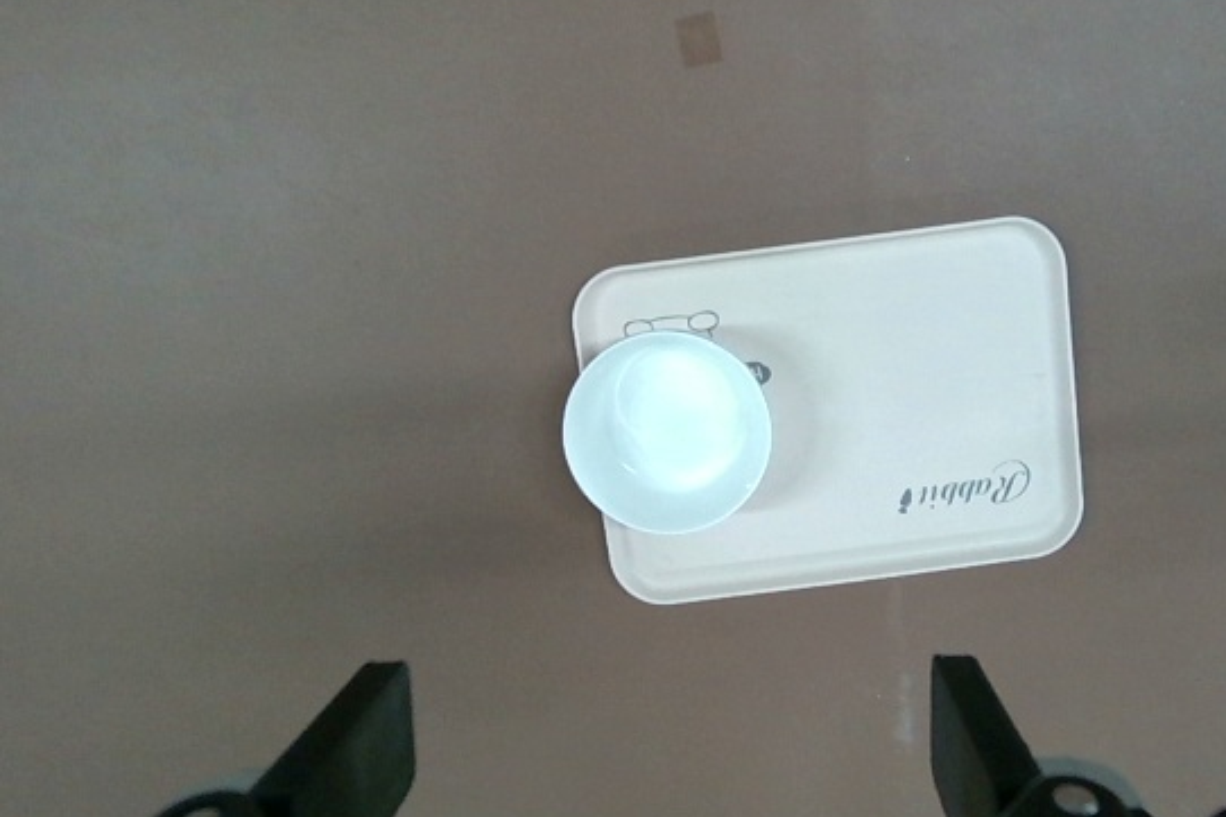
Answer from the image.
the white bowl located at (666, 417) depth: 54.2 centimetres
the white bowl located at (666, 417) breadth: 11.9 centimetres
